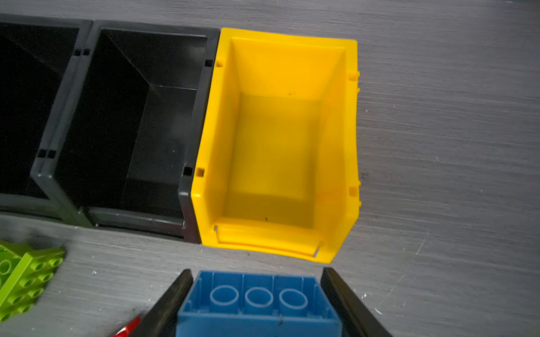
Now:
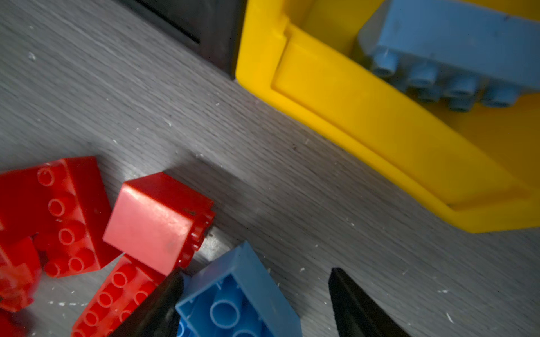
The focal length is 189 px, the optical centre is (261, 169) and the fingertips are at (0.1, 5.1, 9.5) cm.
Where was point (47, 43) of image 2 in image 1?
[102, 261]
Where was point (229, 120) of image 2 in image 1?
[210, 256]
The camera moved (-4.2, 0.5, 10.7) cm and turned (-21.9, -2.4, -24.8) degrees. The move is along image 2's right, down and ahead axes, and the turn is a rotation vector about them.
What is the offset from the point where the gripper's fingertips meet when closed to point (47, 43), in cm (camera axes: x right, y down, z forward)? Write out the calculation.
Same point in image 1: (102, 261)
Lens distortion: small, but non-square pixels can throw off triangulation
Estimated depth ≈ 11.5 cm
Right of the camera ≈ -13.1 cm
Down from the camera ≈ -7.2 cm
Offset = (right, down, depth) − fingertips = (-13.1, -7.2, 11.5) − (0.1, 5.1, 9.5) = (-13.2, -12.3, 2.0) cm
Between the fingers? no
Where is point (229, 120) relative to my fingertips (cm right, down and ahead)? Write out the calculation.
Same point in image 1: (210, 256)
Lens distortion: small, but non-square pixels can throw off triangulation
Estimated depth ≈ 11.2 cm
Right of the camera ≈ -1.9 cm
Down from the camera ≈ -2.7 cm
Offset = (right, down, depth) − fingertips = (-1.9, -2.7, 11.2) − (0.1, 5.1, 9.5) = (-2.0, -7.8, 1.7) cm
Between the fingers? no
